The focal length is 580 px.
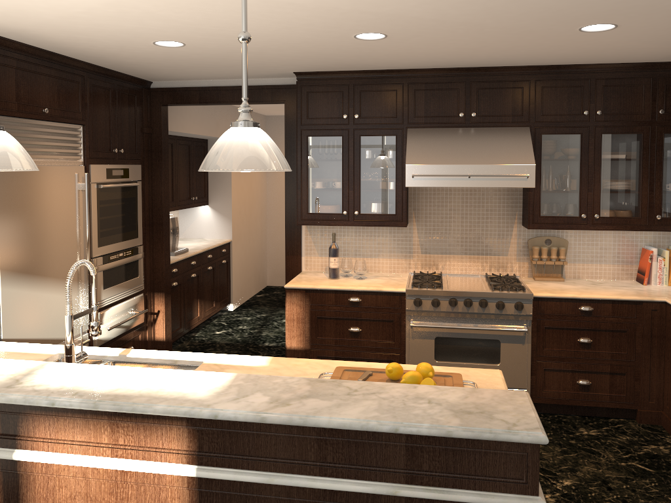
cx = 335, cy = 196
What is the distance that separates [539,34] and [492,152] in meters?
1.12

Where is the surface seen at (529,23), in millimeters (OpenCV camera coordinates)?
(1042, -931, 3113)

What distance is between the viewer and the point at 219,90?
5.14m

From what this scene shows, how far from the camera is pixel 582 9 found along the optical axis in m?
2.83

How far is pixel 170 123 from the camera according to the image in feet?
18.2

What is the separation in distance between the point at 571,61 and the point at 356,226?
213 cm

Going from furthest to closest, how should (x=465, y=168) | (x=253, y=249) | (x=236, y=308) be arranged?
1. (x=253, y=249)
2. (x=236, y=308)
3. (x=465, y=168)

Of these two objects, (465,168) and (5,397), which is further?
(465,168)

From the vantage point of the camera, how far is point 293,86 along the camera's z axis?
16.5 ft

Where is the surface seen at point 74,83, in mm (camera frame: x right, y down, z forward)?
(-1873, -813, 4150)

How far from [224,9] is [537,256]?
124 inches

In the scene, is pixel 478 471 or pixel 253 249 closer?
pixel 478 471

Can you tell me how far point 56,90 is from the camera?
395 cm

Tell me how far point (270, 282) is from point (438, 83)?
516 cm

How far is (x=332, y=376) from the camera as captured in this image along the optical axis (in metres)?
2.46

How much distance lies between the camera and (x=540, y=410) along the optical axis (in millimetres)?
4289

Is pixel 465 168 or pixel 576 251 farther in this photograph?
pixel 576 251

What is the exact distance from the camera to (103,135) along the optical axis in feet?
14.8

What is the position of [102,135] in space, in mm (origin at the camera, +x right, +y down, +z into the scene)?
(-1814, -475, 4504)

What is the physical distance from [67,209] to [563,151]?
3.66 m

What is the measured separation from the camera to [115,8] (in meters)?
2.81

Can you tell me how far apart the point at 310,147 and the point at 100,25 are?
6.53 feet

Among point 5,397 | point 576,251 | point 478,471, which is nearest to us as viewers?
point 478,471
